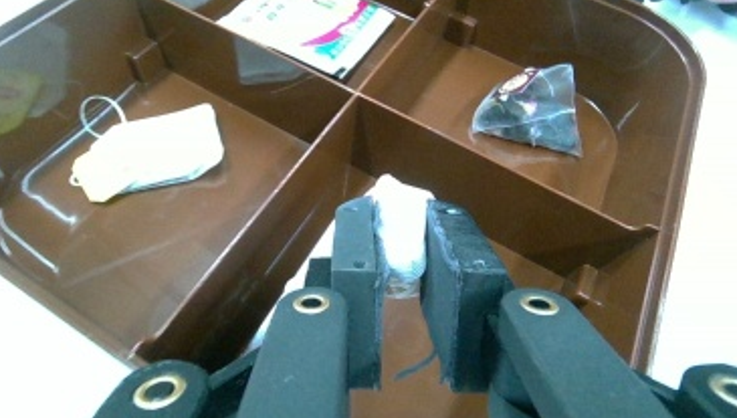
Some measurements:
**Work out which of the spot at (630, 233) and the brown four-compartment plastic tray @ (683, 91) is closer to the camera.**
spot at (630, 233)

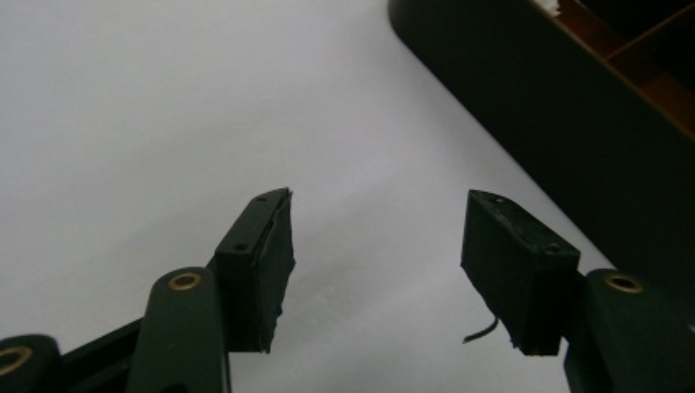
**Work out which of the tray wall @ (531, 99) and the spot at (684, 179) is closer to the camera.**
spot at (684, 179)

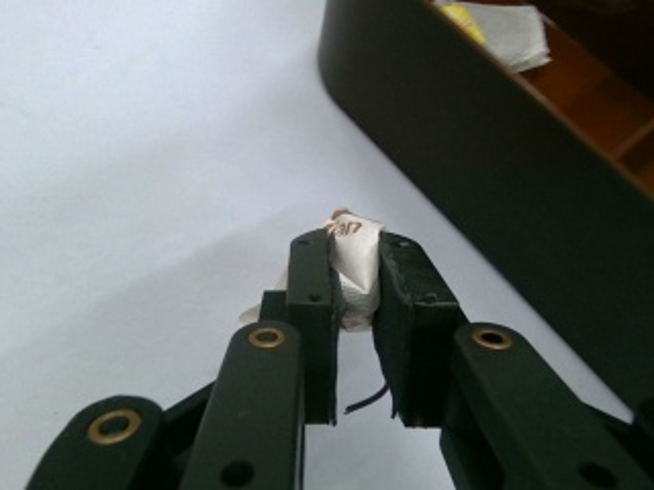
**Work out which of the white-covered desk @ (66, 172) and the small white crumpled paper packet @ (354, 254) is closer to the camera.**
small white crumpled paper packet

